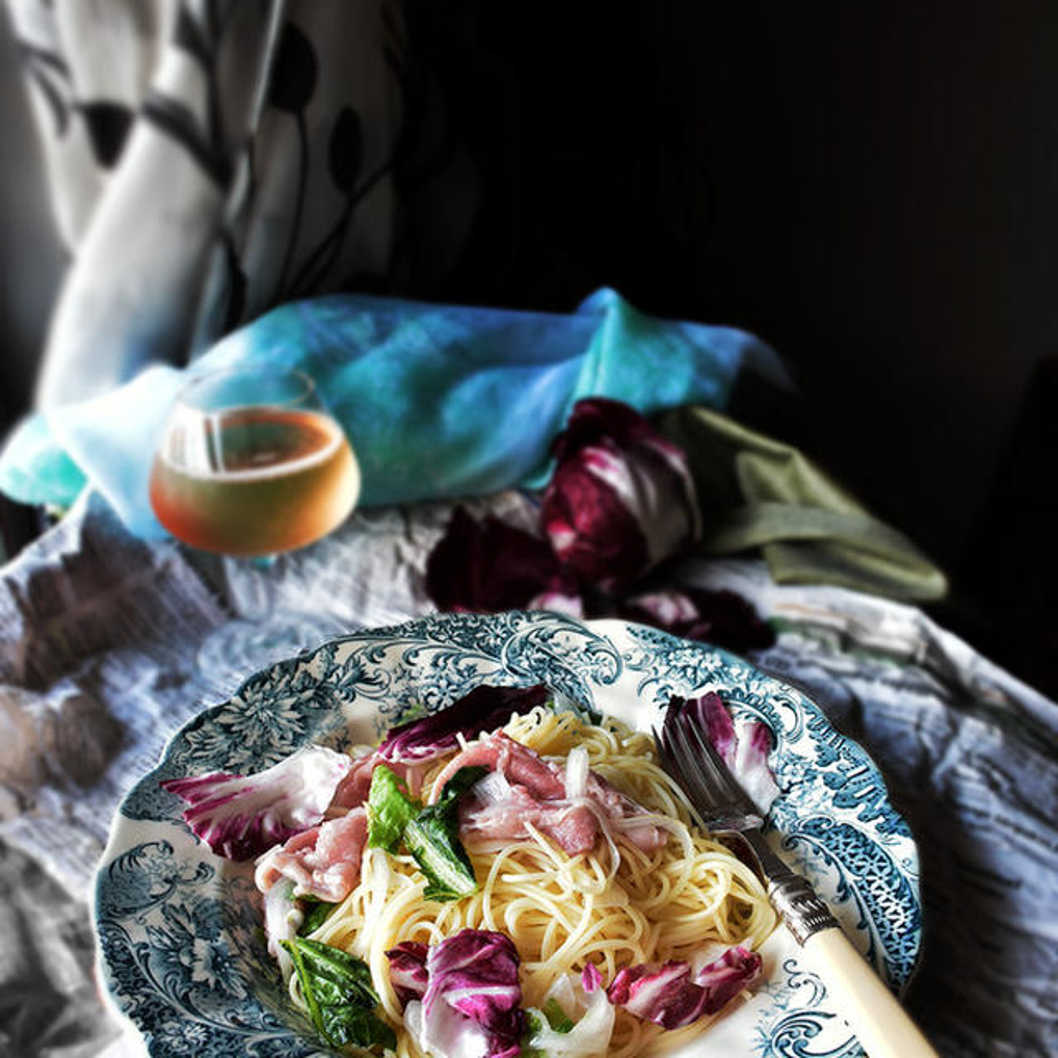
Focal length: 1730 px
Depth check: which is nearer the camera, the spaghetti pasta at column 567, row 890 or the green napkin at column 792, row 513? The spaghetti pasta is closer to the camera.
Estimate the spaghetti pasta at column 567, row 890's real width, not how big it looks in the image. Something like 0.136 metres.
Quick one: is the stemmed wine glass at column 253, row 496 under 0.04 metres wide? No
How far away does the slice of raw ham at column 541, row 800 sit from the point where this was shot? Close to 0.549 metres.
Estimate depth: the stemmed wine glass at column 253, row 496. Estimated at 0.700 metres.
